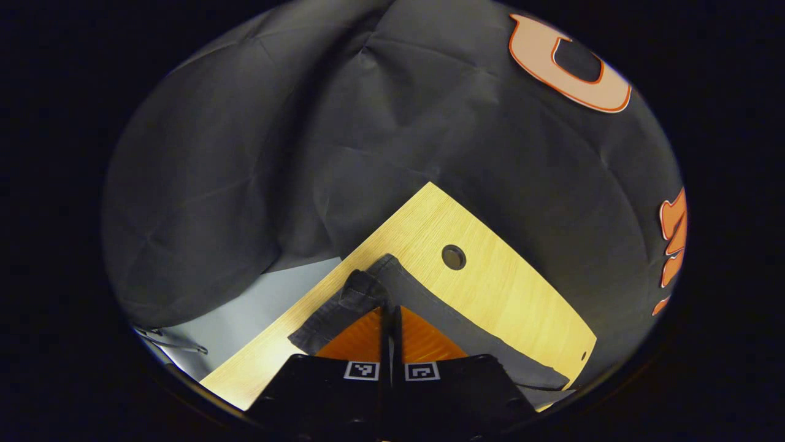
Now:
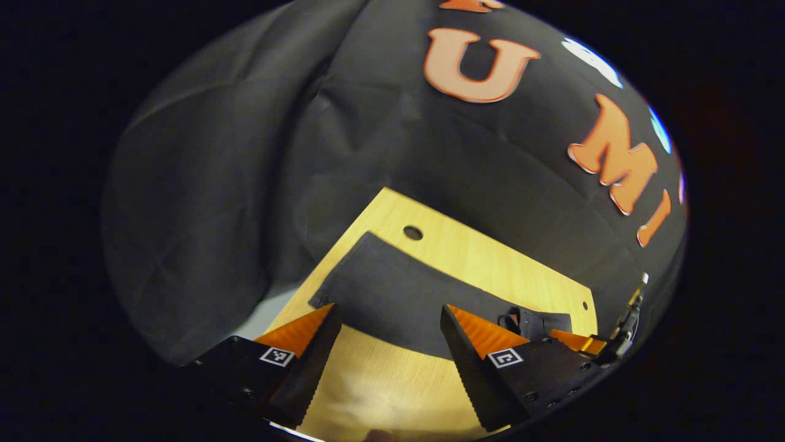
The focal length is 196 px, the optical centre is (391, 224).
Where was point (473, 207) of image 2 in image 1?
[529, 230]
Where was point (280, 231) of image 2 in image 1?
[298, 204]
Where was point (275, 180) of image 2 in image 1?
[297, 148]
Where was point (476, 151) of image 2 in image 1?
[556, 164]
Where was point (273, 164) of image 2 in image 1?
[295, 130]
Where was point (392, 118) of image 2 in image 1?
[457, 93]
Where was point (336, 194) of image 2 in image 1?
[371, 174]
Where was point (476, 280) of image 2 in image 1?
[495, 330]
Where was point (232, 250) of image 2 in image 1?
[238, 220]
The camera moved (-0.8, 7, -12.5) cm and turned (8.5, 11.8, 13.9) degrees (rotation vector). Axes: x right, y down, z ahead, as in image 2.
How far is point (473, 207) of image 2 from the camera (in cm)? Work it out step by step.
Same point in image 1: (529, 230)
Lens distortion: too large to triangulate
Depth ≈ 56.8 cm
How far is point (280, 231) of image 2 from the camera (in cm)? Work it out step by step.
Same point in image 1: (298, 204)
Lens distortion: too large to triangulate
Depth ≈ 63.5 cm
